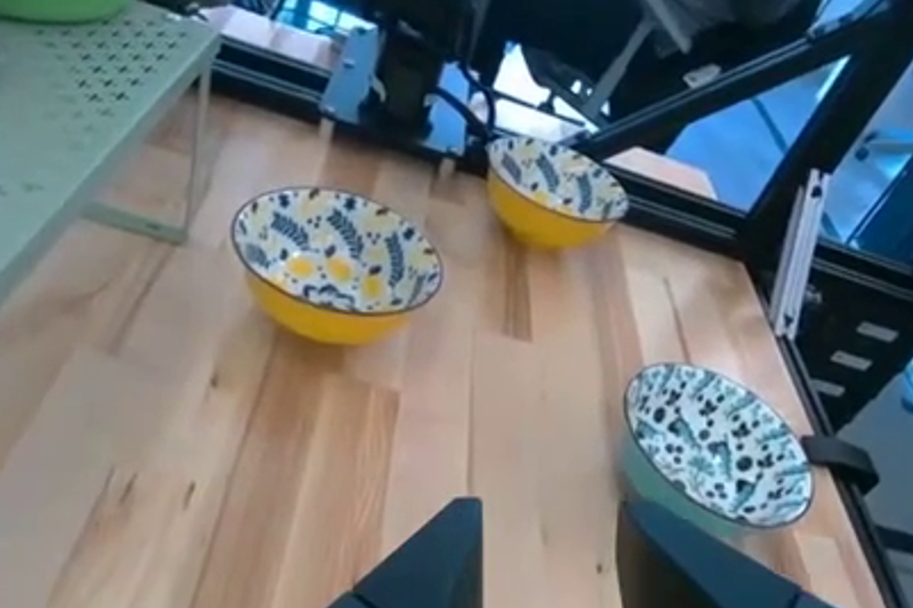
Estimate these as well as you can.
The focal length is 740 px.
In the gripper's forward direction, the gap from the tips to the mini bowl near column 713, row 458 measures 13.3 inches.
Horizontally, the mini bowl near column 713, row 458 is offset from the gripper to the right.
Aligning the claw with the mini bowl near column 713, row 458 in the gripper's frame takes 5.2 inches to the right and 5.3 inches down.
